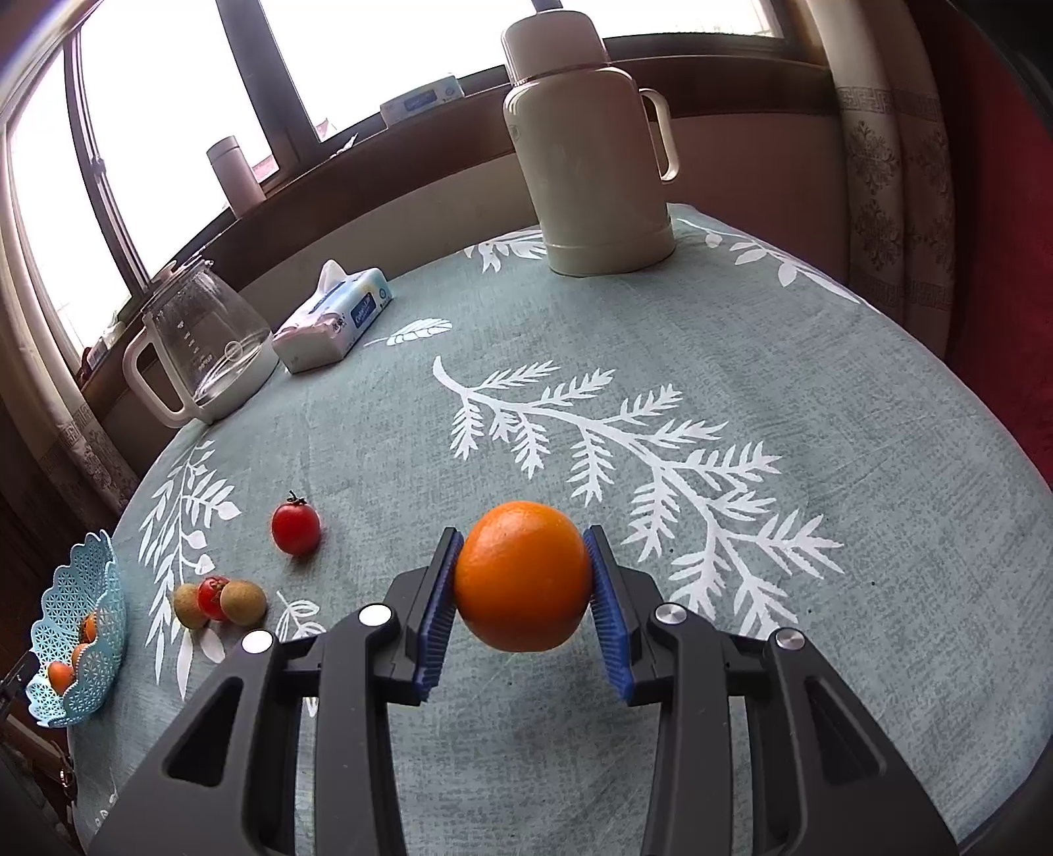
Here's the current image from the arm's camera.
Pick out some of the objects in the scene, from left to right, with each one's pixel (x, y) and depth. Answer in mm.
1. red tomato: [209, 590]; 166 mm
2. glass kettle: [216, 351]; 401 mm
3. brown kiwi fruit: [243, 602]; 160 mm
4. red tomato: [295, 527]; 187 mm
5. tissue pack: [321, 332]; 351 mm
6. beige thermos jug: [576, 122]; 240 mm

